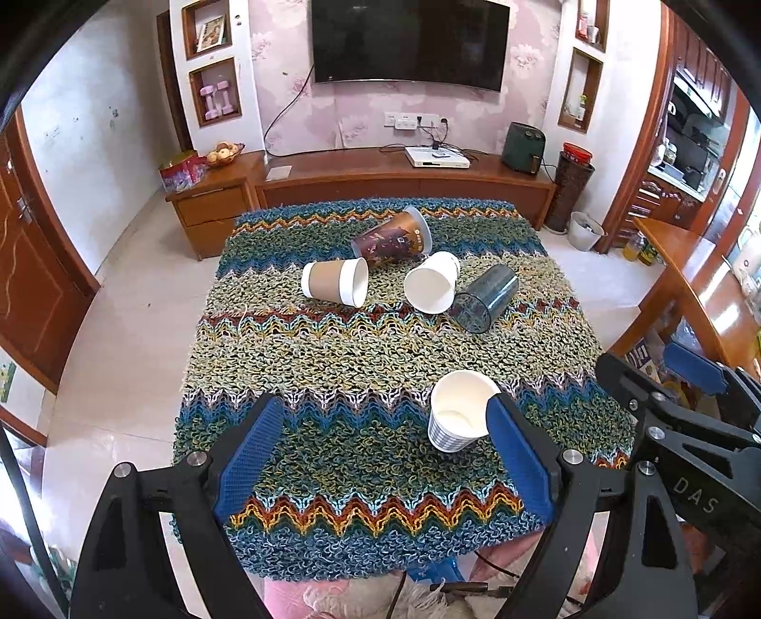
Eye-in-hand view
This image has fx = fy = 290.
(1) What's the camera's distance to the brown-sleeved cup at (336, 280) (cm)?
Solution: The brown-sleeved cup at (336, 280) has a depth from the camera of 39.3 centimeters.
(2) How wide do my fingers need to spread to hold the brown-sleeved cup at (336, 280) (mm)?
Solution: The real-world width of the brown-sleeved cup at (336, 280) is close to 58 millimeters.
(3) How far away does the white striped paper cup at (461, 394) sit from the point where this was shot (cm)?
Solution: Along the camera's viewing axis, the white striped paper cup at (461, 394) is 31.1 centimeters out.
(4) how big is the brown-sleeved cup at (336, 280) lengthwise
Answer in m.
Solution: The physical length of the brown-sleeved cup at (336, 280) comes to roughly 0.102 meters.
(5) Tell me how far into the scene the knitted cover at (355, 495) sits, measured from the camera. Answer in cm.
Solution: From where the picture was taken, the knitted cover at (355, 495) is about 28.2 centimeters away.
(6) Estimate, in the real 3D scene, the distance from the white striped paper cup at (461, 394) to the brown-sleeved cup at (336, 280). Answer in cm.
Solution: A straight line from the white striped paper cup at (461, 394) to the brown-sleeved cup at (336, 280) would be 21.8 centimeters long.
